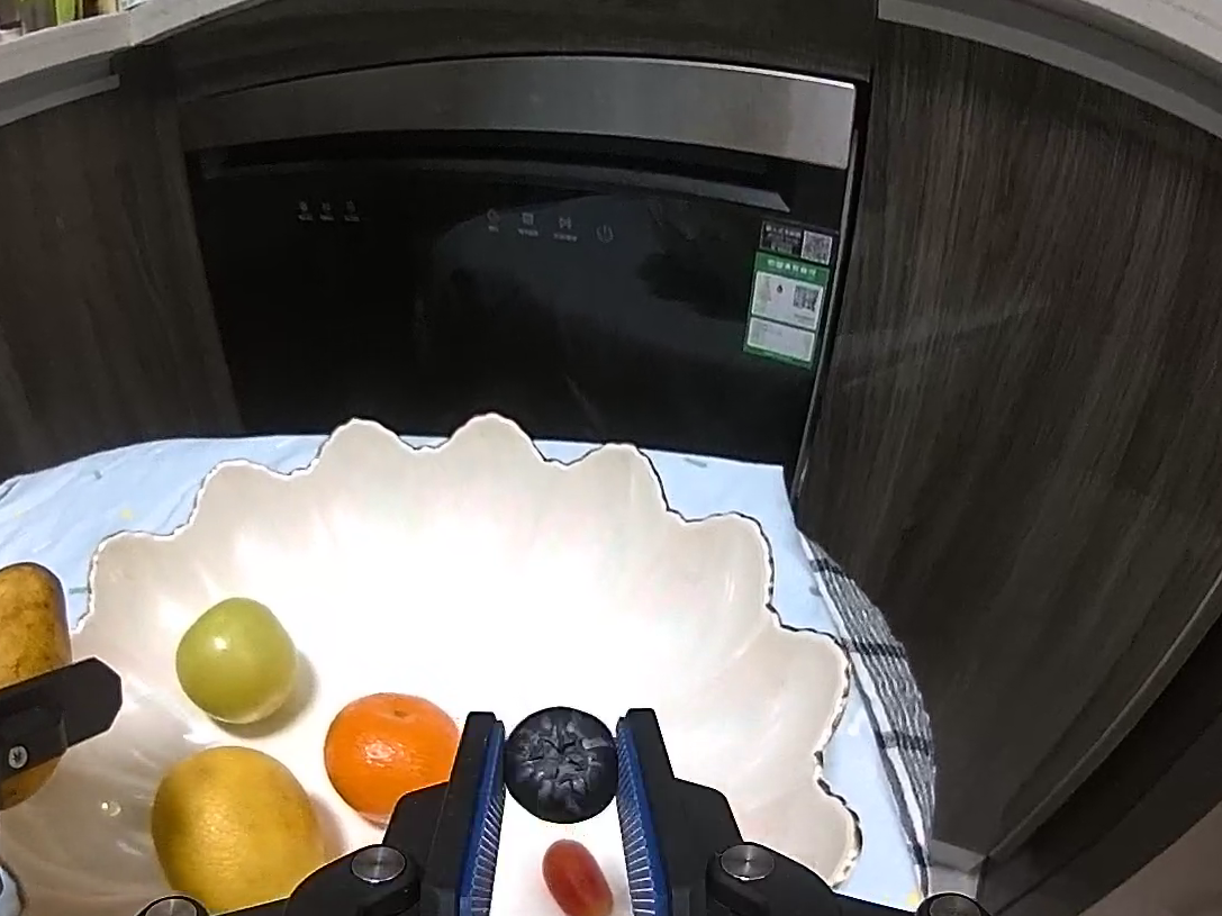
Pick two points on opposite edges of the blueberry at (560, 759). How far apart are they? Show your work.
Physical span ≈ 2.0 cm
Endpoints: (560, 707), (560, 823)
Apparent span = 823 − 707 = 116 px
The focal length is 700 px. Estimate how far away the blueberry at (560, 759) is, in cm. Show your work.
Distance from the camera = focal length × physical span ÷ apparent span = 700 × 2.0 ÷ 116 = 12.1 cm
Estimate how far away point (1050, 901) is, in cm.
43.5
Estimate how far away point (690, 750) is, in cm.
23.0
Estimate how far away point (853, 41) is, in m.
0.261
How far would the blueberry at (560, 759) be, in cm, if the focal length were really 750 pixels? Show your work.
Distance from the camera = focal length × physical span ÷ apparent span = 750 × 2.0 ÷ 116 = 12.9 cm
